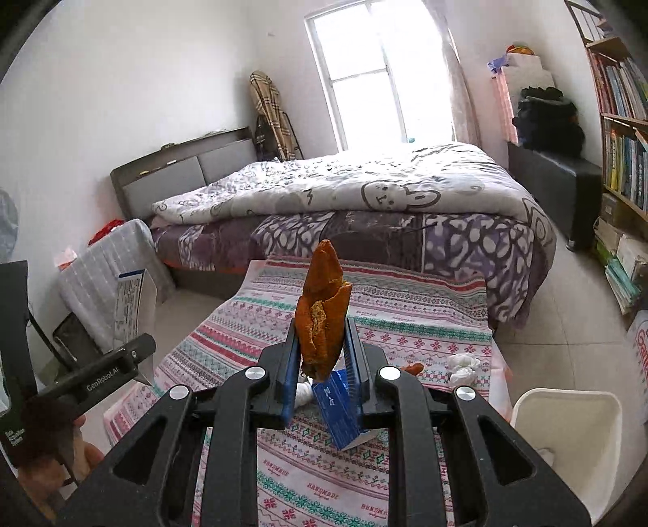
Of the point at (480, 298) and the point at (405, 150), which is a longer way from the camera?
the point at (405, 150)

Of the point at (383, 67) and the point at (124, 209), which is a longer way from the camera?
the point at (383, 67)

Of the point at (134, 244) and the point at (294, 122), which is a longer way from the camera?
the point at (294, 122)

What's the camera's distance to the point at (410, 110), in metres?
2.07 m

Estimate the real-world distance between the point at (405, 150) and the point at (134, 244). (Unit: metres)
1.69 m

